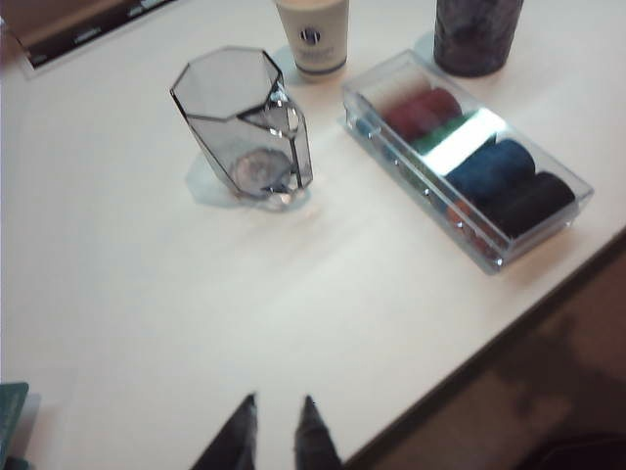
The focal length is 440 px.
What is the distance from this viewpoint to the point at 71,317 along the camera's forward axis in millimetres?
348

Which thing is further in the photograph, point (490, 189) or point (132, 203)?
point (132, 203)

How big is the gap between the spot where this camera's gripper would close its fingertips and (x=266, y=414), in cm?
21.4

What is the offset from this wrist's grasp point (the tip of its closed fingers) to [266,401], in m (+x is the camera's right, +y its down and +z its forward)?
(-0.027, 0.072, 0.201)

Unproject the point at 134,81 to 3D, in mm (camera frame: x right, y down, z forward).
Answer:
(-208, -172, 497)

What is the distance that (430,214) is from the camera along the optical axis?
356 millimetres

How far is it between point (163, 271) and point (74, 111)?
0.811ft

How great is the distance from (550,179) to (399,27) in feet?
0.889

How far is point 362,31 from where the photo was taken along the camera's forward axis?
49.3 cm

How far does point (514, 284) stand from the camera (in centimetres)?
31.6

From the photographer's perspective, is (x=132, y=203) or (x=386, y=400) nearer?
(x=386, y=400)

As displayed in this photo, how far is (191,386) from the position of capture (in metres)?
0.308

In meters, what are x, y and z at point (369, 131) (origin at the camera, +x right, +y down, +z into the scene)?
(0.042, -0.093, 0.394)

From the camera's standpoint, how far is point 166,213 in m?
0.391

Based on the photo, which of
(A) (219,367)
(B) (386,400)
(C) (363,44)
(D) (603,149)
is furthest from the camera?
(C) (363,44)

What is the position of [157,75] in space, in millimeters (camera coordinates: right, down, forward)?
(-182, -178, 497)

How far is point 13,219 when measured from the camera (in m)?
0.410

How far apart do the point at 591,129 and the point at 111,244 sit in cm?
42.1

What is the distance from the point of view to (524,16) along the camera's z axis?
472 millimetres

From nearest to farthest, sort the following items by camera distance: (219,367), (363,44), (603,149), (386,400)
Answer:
(386,400), (219,367), (603,149), (363,44)

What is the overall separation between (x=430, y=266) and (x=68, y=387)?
27.6 cm

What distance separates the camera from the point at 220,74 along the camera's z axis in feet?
1.136

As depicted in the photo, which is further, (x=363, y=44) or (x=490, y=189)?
(x=363, y=44)

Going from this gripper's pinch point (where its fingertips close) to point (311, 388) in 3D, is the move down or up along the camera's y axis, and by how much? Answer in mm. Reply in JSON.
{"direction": "down", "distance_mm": 64}

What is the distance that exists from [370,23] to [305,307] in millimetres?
345

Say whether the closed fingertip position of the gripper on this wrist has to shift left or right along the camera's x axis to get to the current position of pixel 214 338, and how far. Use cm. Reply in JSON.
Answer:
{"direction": "left", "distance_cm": 6.8}

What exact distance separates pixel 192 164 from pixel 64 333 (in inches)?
7.00
